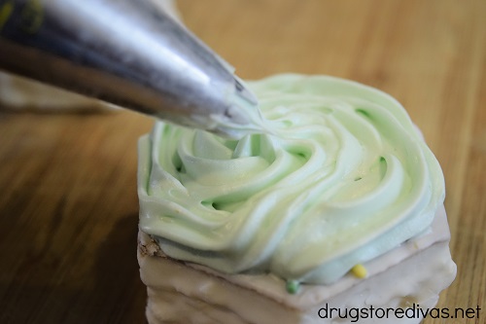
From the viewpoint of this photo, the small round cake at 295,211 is 20 cm away.
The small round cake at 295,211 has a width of 7 cm.
